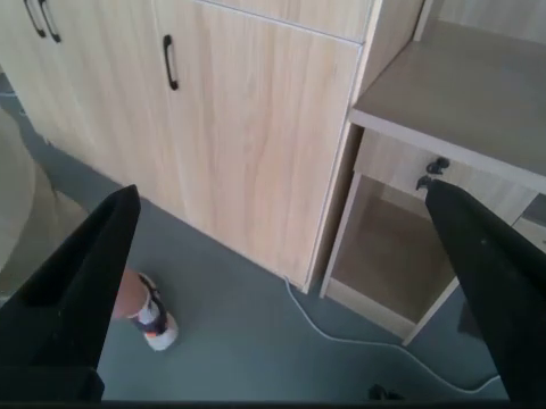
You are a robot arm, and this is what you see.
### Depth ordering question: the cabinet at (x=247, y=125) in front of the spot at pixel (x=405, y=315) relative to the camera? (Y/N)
Y

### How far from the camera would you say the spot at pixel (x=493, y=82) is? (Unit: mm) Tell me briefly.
From where the picture was taken, the spot at pixel (x=493, y=82) is about 666 mm away.

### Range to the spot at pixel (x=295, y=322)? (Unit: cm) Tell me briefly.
Relative to the camera, the spot at pixel (x=295, y=322) sits at a depth of 97.1 cm.

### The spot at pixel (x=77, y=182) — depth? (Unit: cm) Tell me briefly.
The spot at pixel (x=77, y=182) is at a depth of 115.1 cm.

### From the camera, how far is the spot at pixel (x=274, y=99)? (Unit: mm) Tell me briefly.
The estimated depth of the spot at pixel (x=274, y=99) from the camera is 654 mm.

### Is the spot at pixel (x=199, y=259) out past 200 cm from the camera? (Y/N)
N

